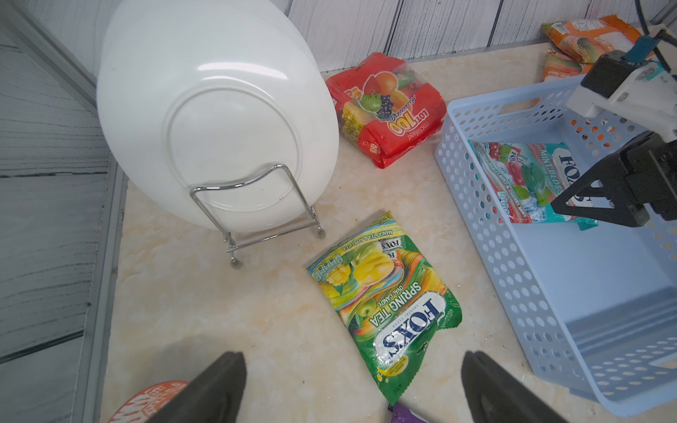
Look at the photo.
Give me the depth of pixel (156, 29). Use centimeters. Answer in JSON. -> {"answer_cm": 15.6}
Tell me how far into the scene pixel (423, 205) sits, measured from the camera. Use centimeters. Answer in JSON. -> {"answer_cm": 34.0}
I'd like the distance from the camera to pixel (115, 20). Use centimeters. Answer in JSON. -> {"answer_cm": 16.7}
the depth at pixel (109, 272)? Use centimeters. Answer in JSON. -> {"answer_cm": 31.0}
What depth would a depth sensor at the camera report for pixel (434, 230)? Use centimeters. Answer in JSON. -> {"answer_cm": 32.7}
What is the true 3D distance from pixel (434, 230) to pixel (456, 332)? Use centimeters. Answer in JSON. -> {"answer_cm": 12.1}
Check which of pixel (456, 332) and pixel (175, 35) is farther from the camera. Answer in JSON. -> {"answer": "pixel (456, 332)"}
